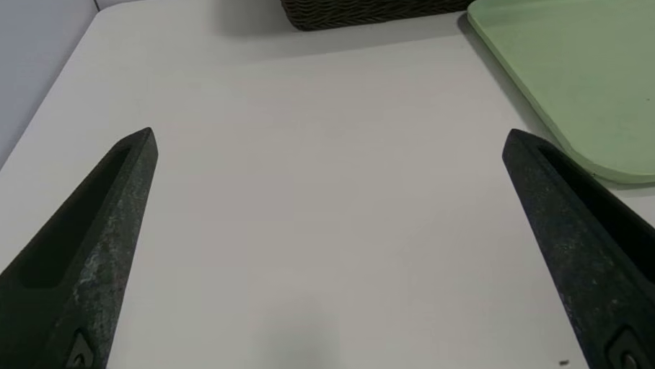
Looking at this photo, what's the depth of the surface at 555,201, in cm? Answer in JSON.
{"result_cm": 10.0}
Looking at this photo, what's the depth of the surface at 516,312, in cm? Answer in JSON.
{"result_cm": 25.2}
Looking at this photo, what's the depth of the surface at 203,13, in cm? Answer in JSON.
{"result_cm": 52.8}
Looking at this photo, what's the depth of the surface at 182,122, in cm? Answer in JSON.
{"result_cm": 38.6}
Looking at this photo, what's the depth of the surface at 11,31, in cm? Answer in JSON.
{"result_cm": 39.7}
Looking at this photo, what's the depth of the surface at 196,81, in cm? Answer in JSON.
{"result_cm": 42.9}
